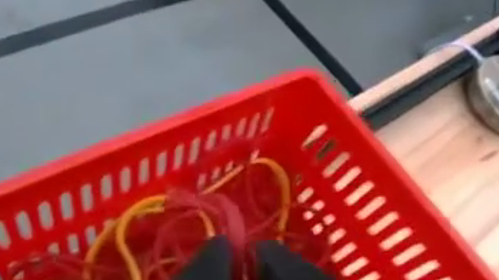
Prompt: Which sideways direction should the gripper take to stay clear of the red basket located at (409, 265)?
[A] left
[B] right
Response: [A]

Prompt: Would the fingertips overshoot the red basket located at (409, 265) if the gripper advanced 0.02m?
[A] Yes
[B] No
Response: [B]

Prompt: gripper needs to close in on the red basket located at (409, 265) — up or down in the frame?
[A] down
[B] up
Response: [A]

